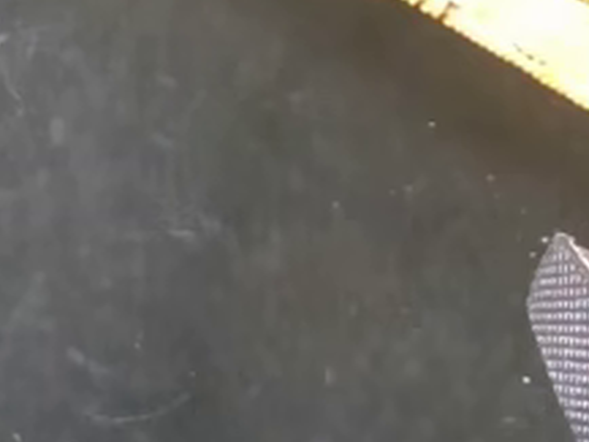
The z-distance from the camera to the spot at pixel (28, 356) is 26.7 centimeters.
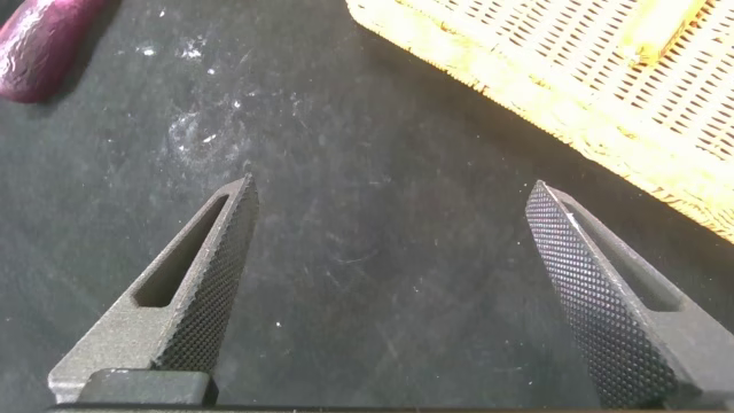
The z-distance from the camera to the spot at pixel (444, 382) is 25.3 centimeters.
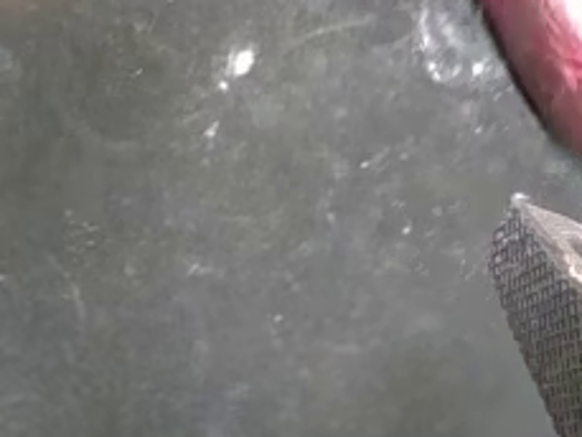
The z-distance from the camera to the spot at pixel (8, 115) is 25.7 centimeters.
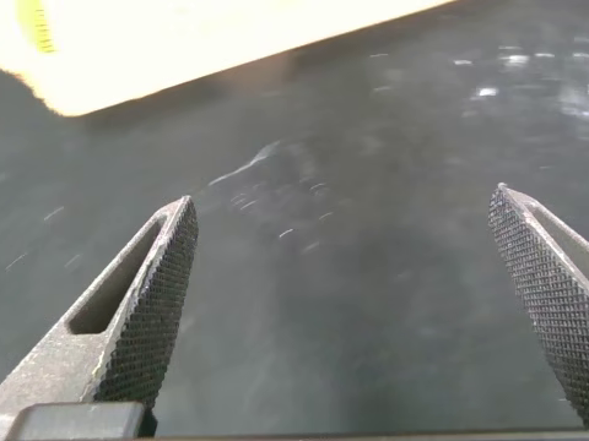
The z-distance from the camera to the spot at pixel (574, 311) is 8.3 centimeters.
